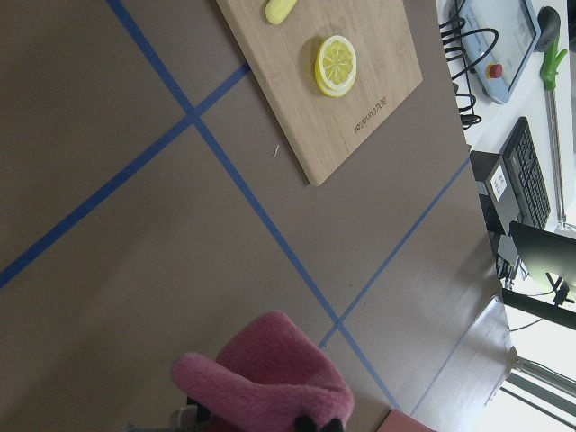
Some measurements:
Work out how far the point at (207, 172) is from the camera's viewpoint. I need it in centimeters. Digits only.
43.7
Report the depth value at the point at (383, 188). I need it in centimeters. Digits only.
63.4
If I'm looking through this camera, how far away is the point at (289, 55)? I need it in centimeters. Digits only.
44.6
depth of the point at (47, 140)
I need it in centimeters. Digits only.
33.7
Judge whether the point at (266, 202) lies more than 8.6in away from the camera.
yes
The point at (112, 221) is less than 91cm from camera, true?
yes
